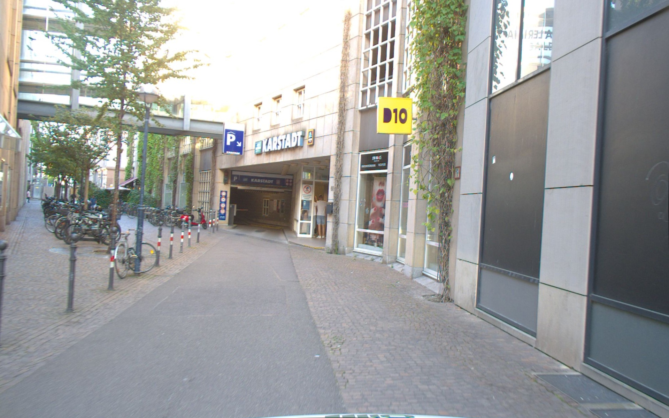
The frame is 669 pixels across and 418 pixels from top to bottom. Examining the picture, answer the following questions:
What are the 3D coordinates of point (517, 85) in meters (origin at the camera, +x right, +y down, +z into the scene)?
(2.33, -1.50, 7.36)

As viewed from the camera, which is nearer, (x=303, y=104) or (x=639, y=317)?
(x=639, y=317)

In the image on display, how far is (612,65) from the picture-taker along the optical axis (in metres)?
5.26

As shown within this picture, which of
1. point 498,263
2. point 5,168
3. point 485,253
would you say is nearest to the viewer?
point 498,263

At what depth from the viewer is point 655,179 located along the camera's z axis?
4598 millimetres

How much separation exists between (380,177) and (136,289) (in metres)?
9.56

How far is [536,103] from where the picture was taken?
22.0 feet

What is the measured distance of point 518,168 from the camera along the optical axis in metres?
7.21

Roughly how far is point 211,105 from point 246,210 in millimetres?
11714

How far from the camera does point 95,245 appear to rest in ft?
56.9

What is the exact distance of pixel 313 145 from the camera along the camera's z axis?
69.6ft

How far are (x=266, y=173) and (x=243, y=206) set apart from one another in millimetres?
11439

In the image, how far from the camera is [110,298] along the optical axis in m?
9.09

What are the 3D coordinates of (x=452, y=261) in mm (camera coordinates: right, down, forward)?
(1985, 938, 9897)

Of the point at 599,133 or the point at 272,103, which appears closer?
the point at 599,133

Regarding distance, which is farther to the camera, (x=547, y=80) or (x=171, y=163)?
(x=171, y=163)

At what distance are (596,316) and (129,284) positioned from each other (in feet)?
27.0

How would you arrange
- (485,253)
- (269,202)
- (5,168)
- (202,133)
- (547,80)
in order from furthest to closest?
(269,202)
(202,133)
(5,168)
(485,253)
(547,80)

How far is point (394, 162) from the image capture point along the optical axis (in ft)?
52.3

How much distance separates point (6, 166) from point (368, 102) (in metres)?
13.4

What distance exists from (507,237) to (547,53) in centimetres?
231

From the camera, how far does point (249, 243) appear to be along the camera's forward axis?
69.6ft

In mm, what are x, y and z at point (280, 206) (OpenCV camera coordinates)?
(-3898, 16, 36888)
